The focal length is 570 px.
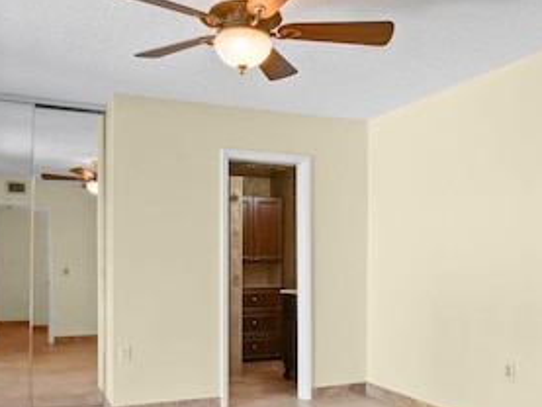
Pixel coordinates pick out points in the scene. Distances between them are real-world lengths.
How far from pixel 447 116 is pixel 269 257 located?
3188mm

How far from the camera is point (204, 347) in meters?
4.45

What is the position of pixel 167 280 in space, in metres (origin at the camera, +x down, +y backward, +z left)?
(0.62, -4.39, 0.82)

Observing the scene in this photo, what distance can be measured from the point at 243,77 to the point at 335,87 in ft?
2.33

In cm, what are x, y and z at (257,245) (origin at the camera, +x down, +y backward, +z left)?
(54, -702, 19)

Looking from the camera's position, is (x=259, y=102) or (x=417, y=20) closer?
(x=417, y=20)

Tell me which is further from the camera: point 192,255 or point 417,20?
point 192,255

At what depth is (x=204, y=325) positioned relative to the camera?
447 centimetres

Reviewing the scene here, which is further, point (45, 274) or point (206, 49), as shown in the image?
point (45, 274)

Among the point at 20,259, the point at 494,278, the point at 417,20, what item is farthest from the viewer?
the point at 20,259

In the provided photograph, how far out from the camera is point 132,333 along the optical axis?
4226 mm

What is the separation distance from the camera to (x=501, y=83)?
4.01 m

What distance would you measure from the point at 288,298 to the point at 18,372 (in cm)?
270

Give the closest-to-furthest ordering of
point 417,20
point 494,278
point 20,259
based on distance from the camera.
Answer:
point 417,20, point 494,278, point 20,259

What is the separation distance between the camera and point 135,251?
170 inches

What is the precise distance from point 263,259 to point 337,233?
2063mm

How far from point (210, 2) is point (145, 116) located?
1.62 m

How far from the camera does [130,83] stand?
4155 millimetres

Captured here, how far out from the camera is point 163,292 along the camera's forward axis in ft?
14.3

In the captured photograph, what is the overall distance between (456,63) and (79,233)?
319 cm

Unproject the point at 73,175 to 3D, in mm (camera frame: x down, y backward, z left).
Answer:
(-224, -4836, 1690)

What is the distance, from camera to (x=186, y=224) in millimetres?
4509

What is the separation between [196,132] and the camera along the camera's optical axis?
464 cm
